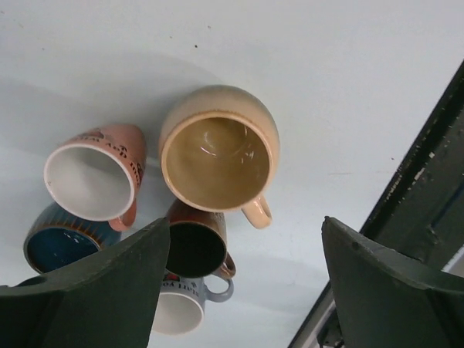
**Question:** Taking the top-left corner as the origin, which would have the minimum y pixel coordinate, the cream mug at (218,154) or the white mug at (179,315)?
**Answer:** the cream mug

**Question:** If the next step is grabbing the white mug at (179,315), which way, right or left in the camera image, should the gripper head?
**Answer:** left

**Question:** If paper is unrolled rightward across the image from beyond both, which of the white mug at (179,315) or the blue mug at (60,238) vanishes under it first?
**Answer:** the blue mug

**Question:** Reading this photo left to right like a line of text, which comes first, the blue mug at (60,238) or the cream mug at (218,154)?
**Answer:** the blue mug

